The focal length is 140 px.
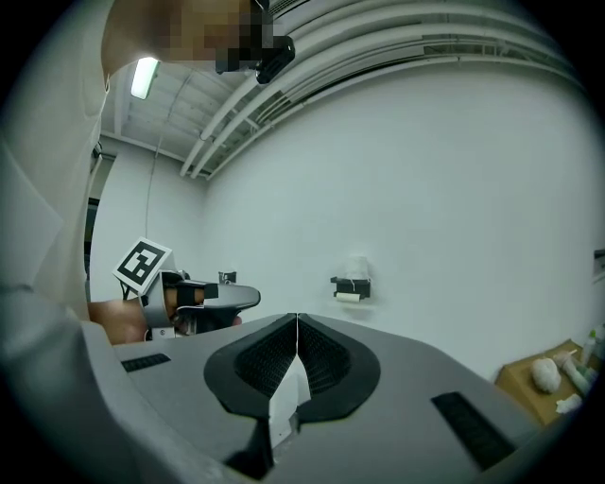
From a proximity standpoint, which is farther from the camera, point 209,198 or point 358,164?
point 209,198

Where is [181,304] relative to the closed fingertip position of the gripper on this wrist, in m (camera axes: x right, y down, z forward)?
(-0.146, 0.027, 0.032)

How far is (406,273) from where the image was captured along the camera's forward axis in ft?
1.733

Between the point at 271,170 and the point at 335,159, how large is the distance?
58.0cm

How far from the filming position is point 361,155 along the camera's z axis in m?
0.704

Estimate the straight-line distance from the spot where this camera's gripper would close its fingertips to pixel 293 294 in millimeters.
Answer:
796

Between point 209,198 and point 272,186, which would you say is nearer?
point 272,186

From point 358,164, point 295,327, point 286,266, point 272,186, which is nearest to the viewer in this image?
point 295,327

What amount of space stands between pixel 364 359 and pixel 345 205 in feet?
2.463

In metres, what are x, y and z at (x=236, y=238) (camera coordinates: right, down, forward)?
(-0.632, -0.028, 1.297)

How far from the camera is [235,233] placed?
4.326 feet

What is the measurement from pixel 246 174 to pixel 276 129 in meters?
0.566

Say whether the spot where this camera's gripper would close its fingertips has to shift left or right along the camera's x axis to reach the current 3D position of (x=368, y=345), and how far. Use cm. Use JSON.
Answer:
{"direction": "right", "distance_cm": 4.0}

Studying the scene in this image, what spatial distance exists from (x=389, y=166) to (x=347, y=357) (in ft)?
2.694

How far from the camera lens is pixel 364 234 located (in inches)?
25.92

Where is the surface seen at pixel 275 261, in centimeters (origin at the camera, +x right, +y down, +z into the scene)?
(-18.7, 13.7, 97.1)

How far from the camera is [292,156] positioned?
39.94 inches

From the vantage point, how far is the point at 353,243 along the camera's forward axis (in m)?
0.686

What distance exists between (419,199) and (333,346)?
722mm

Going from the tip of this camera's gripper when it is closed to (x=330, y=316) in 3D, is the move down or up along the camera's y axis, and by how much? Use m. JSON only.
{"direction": "down", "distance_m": 0.344}

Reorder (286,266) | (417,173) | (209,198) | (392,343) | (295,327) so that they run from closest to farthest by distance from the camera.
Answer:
(392,343) < (295,327) < (417,173) < (286,266) < (209,198)

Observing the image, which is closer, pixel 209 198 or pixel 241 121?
pixel 241 121

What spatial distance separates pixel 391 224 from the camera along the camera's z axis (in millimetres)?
588

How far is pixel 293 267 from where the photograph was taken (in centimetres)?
87.7

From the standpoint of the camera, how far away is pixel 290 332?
0.311 ft

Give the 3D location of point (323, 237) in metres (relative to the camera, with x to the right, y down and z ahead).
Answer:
(0.117, -0.021, 0.782)

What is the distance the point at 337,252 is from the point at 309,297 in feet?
0.992
